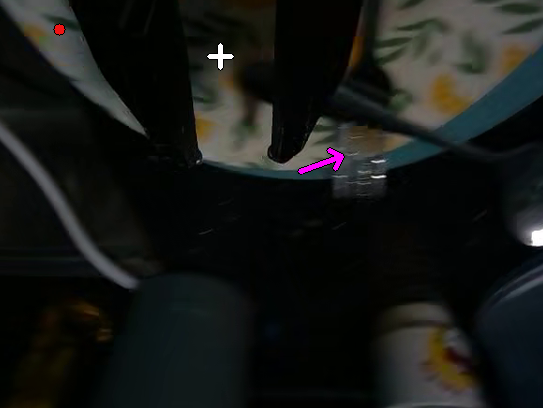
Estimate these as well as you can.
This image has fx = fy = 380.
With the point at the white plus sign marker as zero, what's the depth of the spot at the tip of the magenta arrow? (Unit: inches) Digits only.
1.3
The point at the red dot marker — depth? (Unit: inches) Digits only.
5.4
